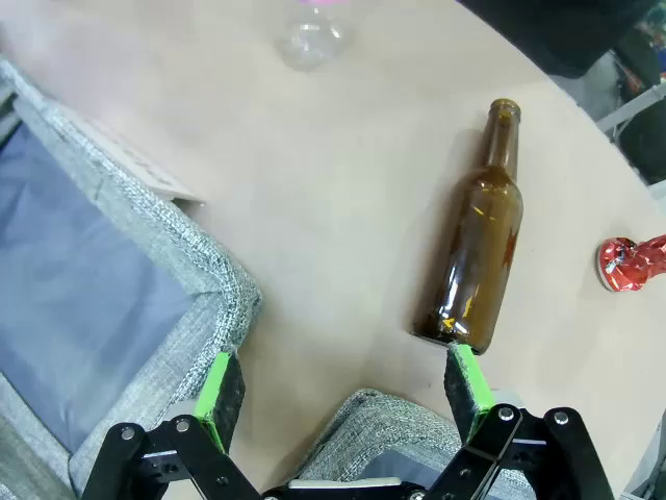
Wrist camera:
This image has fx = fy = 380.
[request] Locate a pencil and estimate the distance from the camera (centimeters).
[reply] I'd need a view that shows the pencil, and this one doesn't.
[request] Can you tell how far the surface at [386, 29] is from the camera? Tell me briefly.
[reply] Depth: 29.4 cm.
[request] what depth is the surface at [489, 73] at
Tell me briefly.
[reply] Depth: 30.4 cm.
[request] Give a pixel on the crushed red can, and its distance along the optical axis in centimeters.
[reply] [635, 261], 25.7 cm
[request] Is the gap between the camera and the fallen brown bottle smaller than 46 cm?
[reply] Yes.
